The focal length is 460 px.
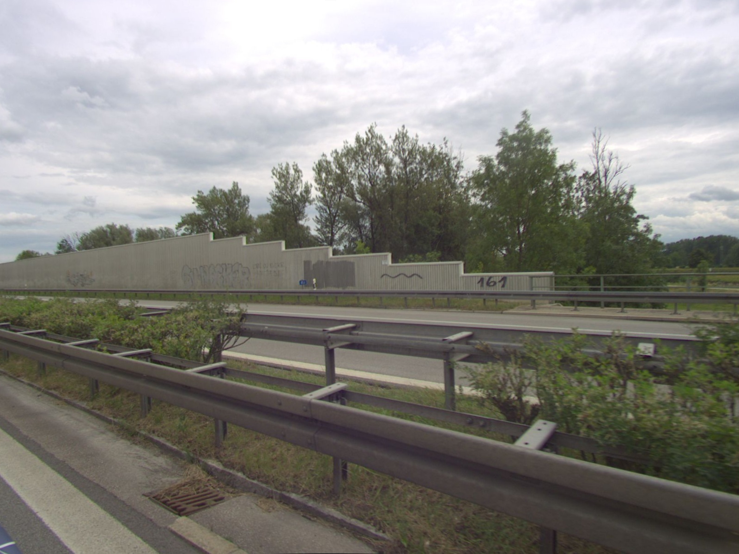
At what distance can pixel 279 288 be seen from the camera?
1063 inches

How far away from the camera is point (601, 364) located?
8.88ft

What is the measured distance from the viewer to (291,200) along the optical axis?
6431 cm

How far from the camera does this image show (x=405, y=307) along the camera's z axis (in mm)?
19757

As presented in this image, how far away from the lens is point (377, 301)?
2125cm

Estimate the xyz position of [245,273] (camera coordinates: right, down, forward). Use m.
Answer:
(-7.93, -0.26, 28.93)

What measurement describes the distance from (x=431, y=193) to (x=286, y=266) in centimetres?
3042

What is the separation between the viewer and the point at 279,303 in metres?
24.7

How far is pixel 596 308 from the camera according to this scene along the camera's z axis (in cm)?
1629

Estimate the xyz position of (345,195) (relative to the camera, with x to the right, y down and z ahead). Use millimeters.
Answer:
(-2714, -8709, 50307)

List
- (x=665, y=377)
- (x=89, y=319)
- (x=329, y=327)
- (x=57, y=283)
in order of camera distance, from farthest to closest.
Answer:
(x=57, y=283)
(x=89, y=319)
(x=329, y=327)
(x=665, y=377)

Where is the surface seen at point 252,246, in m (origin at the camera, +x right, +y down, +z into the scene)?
(-7.33, -1.87, 28.34)

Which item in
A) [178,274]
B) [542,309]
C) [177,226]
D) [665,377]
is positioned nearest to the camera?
[665,377]

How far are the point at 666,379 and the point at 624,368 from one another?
0.23 m

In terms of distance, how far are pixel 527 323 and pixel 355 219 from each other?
4247 centimetres

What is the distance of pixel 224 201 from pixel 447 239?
124 ft

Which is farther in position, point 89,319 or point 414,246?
point 414,246

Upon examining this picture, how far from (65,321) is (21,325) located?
82.5 inches

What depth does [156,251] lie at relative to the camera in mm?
35844

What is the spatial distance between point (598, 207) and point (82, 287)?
47.3m

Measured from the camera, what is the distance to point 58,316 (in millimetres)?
7971

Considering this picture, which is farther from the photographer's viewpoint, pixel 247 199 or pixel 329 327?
pixel 247 199
